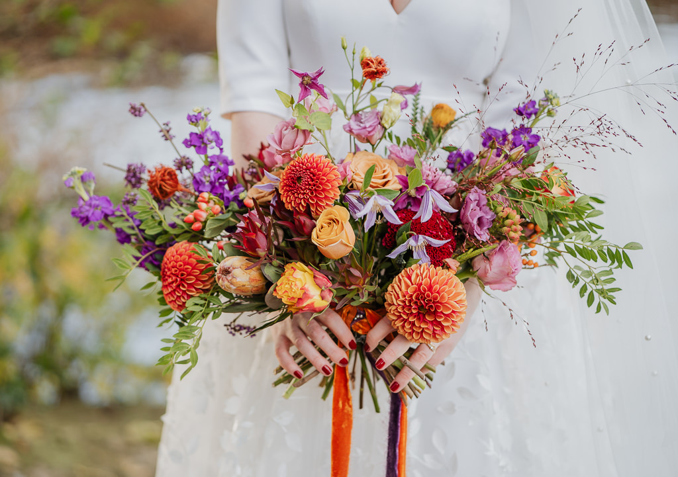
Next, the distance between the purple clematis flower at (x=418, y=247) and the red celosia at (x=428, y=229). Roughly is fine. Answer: About 2 cm
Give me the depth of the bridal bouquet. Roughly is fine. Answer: About 74 cm
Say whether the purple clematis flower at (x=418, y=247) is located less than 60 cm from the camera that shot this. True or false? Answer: False
